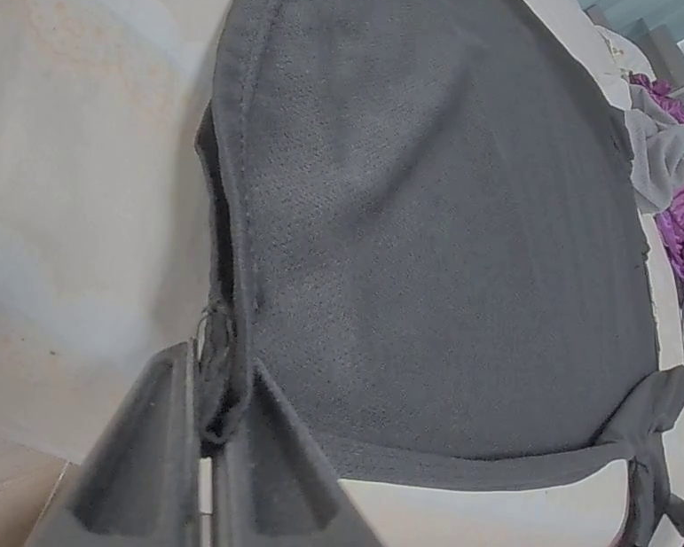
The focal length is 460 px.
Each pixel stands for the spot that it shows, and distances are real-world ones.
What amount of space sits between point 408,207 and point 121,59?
0.116m

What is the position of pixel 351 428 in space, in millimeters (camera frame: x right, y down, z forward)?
(4, 46, 141)

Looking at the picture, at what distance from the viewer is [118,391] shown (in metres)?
0.101

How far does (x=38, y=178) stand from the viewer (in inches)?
3.16

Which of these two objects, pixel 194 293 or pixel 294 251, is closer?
pixel 194 293

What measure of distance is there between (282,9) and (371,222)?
8.0cm

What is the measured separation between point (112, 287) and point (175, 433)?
0.126ft

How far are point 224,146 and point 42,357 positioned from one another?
66 millimetres

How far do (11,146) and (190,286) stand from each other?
5.1cm

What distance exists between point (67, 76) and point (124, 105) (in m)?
0.016

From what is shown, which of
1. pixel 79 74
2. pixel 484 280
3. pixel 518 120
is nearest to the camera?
pixel 79 74

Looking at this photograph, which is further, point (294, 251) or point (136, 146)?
point (294, 251)

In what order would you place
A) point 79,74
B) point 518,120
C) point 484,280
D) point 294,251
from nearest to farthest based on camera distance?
1. point 79,74
2. point 294,251
3. point 484,280
4. point 518,120

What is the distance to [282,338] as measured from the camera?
0.124m

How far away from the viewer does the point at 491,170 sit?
0.239m

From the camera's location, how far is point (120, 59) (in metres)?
0.095

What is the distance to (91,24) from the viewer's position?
0.089m

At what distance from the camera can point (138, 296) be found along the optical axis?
9.7 cm

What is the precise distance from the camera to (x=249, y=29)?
125 millimetres

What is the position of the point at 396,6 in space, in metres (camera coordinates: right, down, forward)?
(0.033, -0.128, 0.207)

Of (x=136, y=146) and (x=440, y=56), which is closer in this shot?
(x=136, y=146)

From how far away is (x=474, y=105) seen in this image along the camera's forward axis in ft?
0.792

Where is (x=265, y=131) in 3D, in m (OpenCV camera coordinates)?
(-0.021, -0.040, 0.126)
